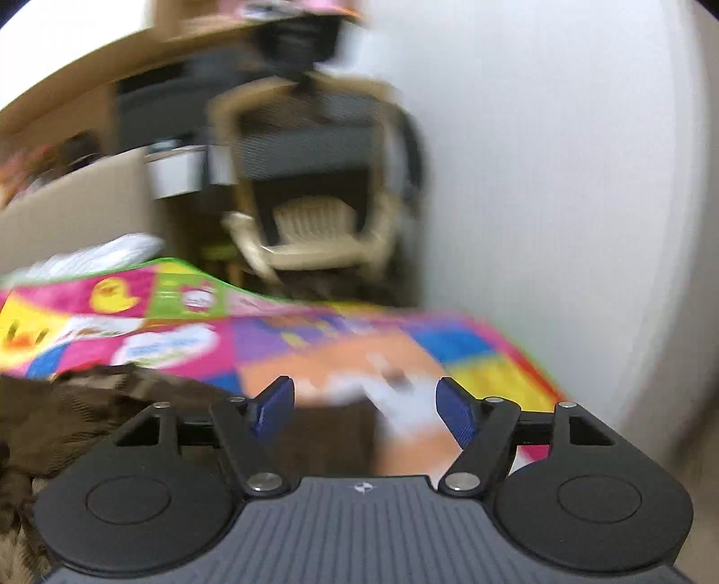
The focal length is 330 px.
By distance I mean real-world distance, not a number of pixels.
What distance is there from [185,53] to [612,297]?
188.7cm

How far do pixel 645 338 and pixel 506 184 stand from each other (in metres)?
0.347

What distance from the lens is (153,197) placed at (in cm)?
103.3

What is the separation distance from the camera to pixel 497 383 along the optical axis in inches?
12.44

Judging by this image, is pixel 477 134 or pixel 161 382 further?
pixel 477 134

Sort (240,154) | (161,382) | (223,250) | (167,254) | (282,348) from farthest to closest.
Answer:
1. (223,250)
2. (167,254)
3. (240,154)
4. (282,348)
5. (161,382)

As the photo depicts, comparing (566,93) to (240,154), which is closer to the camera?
(566,93)

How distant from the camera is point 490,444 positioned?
6.9cm

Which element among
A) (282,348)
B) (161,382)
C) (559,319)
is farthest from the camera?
(559,319)

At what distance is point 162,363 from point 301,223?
0.612m

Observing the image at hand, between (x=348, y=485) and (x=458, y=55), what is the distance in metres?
0.749

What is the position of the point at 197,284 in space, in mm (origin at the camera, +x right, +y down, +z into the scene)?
(-413, -54, 761)

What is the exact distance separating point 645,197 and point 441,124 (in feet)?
1.835

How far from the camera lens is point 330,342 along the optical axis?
0.365 meters

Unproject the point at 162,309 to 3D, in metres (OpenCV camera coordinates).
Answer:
(-0.453, 0.007, 0.657)

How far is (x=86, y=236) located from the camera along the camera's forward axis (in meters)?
0.963

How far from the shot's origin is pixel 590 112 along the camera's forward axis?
289mm

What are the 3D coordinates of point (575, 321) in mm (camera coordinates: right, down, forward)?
(294, 21, 407)

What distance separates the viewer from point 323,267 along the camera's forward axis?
920 millimetres

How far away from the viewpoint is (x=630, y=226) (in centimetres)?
28.4

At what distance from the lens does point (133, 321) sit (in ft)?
1.884

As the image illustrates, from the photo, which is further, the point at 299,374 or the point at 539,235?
the point at 539,235

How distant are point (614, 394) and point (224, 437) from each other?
1.459ft
